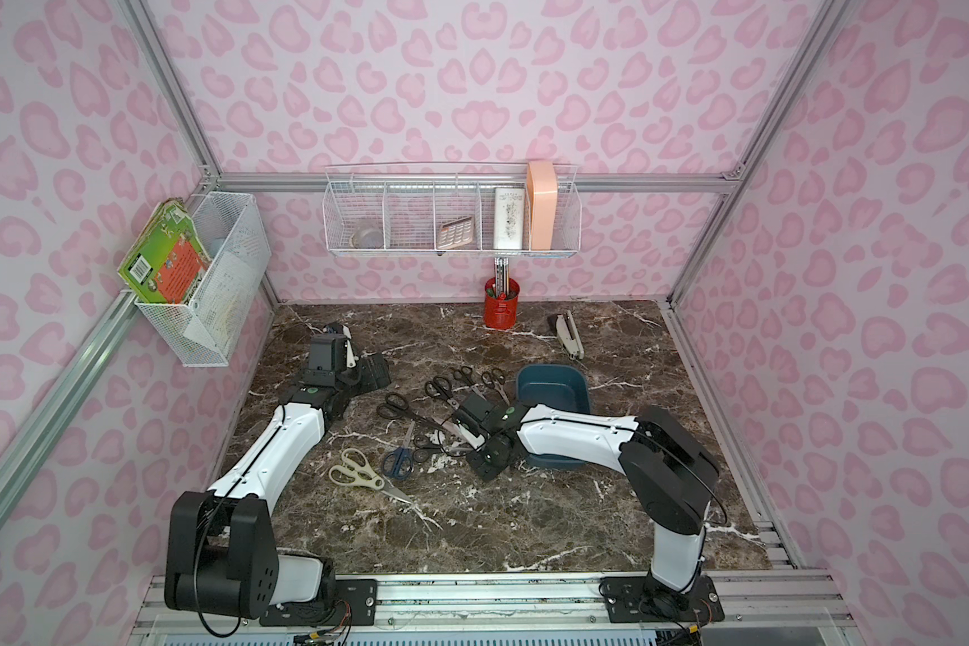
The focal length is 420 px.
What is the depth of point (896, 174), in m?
0.657
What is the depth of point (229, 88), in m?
0.837
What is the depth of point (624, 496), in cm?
87.2
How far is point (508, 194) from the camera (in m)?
0.938
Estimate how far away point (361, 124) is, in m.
0.896
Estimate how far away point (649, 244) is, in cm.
113.5
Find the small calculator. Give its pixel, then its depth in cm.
(460, 233), 95.2 cm
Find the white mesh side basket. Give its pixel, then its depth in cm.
(208, 330), 74.2 cm
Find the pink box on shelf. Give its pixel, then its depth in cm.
(542, 173), 84.3 cm
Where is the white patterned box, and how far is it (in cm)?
(509, 203), 94.0 cm
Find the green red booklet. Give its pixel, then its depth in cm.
(166, 262), 73.3 cm
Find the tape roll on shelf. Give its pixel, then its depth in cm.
(367, 237), 94.4 cm
